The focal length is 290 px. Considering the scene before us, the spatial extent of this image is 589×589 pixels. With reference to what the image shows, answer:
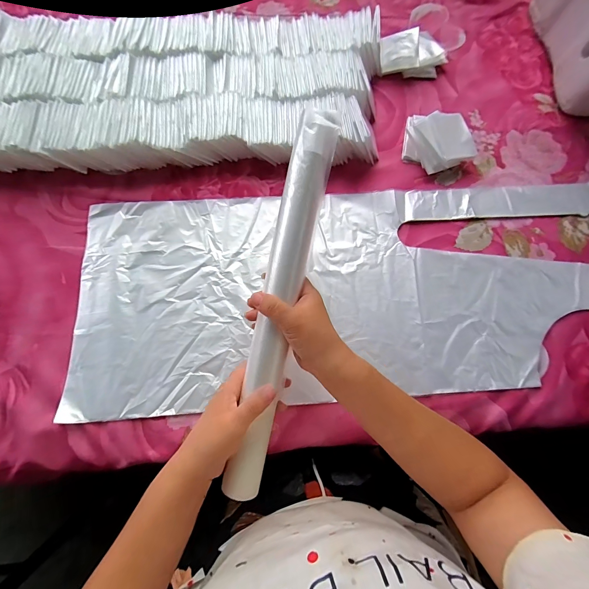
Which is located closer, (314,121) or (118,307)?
(314,121)

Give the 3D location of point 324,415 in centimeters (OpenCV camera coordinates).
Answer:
(4.0, 15.9, 38.4)

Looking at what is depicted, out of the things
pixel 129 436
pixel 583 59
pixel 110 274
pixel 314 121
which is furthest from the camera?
pixel 583 59

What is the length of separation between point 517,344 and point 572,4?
568 mm

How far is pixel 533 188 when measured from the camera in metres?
0.469

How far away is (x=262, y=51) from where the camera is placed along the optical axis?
47.7cm

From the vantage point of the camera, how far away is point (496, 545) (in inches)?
10.02

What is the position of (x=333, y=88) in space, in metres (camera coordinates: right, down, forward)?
(0.061, -0.318, 0.451)

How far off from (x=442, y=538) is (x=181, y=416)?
360mm

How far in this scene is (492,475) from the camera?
10.77 inches

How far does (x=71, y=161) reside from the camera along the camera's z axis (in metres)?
0.434

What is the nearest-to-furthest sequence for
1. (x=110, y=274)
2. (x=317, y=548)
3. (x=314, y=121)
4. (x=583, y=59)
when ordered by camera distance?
(x=317, y=548) → (x=314, y=121) → (x=110, y=274) → (x=583, y=59)

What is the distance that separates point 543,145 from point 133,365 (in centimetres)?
73.4

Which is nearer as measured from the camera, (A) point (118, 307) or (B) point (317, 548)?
(B) point (317, 548)

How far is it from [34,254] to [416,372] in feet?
1.865

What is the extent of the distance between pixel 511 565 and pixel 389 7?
827 millimetres

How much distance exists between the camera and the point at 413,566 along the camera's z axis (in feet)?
0.661

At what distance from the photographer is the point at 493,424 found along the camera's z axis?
0.386 meters

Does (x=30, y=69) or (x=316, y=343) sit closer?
(x=316, y=343)

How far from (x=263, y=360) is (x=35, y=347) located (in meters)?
0.329

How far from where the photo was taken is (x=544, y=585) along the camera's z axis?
0.635ft

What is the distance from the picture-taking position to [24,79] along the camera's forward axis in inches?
17.43

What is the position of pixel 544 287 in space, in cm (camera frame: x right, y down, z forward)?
(36.8, -1.0, 43.0)
